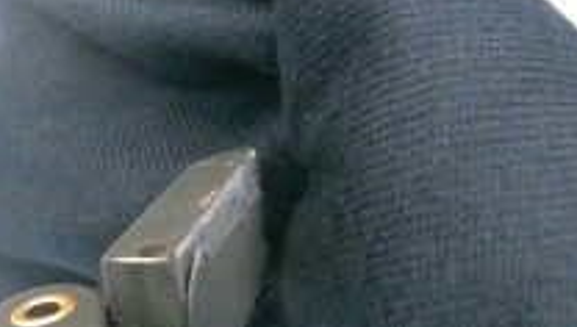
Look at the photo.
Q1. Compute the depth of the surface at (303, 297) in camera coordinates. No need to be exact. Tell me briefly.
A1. Looks like 4 inches.

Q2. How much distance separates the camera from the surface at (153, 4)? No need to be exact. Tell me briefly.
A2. Estimated at 5 inches.

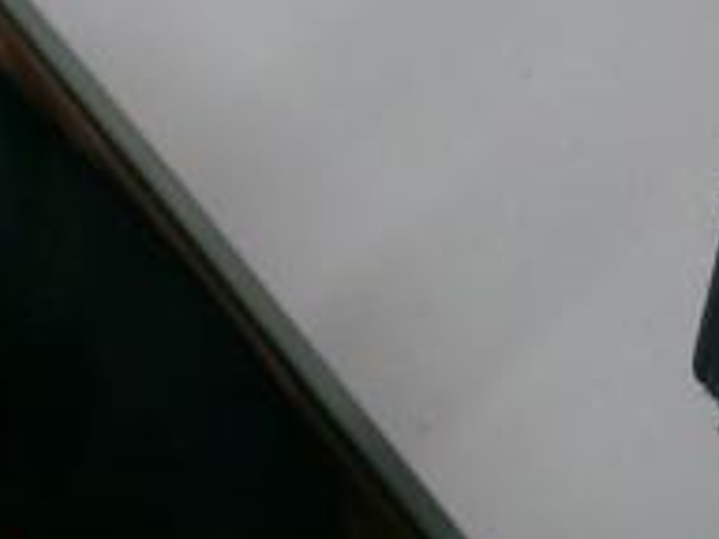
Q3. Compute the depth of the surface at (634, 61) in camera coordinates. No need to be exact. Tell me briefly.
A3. Looks like 10 inches.

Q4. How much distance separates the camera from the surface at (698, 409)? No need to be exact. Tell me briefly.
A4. Estimated at 9 inches.

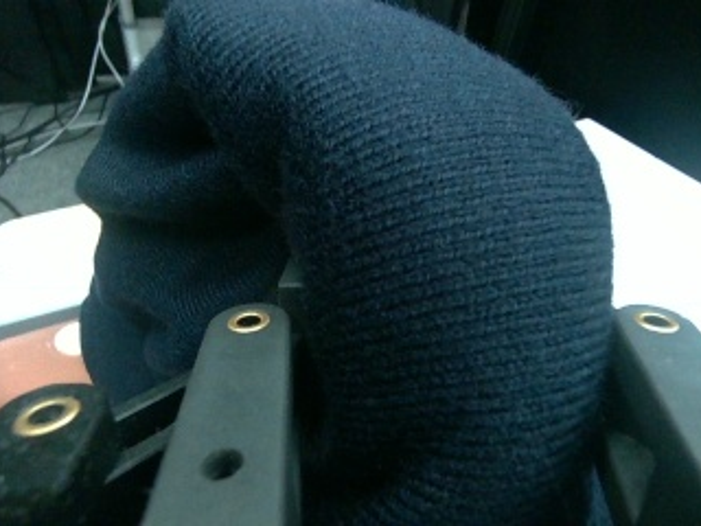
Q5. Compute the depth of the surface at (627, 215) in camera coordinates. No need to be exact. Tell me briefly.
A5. Looks like 23 inches.

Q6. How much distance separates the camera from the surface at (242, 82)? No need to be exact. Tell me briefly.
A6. Estimated at 3 inches.

